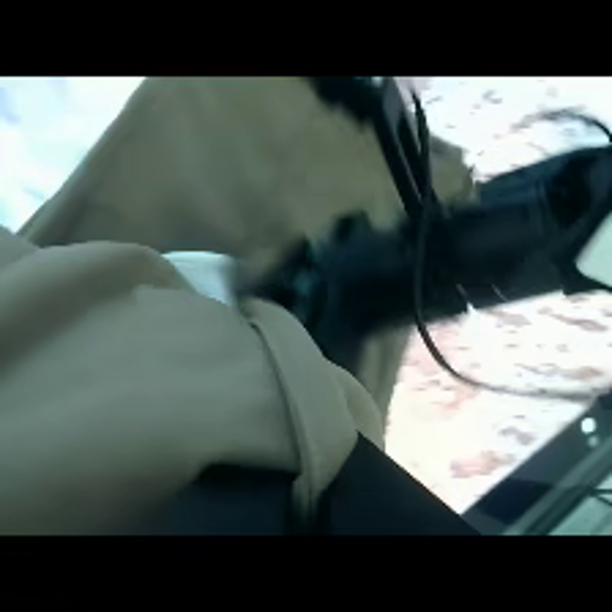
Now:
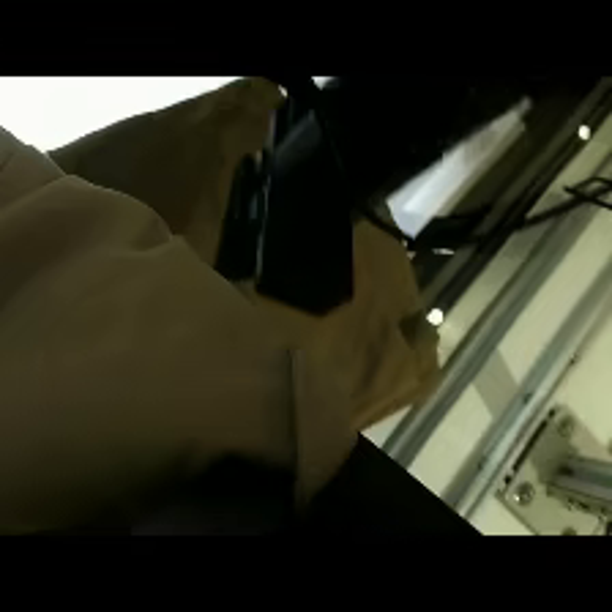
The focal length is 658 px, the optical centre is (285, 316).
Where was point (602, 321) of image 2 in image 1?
out of view
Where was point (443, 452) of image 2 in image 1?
out of view
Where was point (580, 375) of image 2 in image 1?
out of view
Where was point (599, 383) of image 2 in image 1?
out of view
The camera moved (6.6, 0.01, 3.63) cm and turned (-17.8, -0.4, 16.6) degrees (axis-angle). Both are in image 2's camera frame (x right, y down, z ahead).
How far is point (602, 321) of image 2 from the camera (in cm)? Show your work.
In image 1: out of view, so can't triangulate
Depth by eye ≈ 55.9 cm
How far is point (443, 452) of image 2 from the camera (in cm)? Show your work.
In image 1: out of view, so can't triangulate
Depth by eye ≈ 49.3 cm
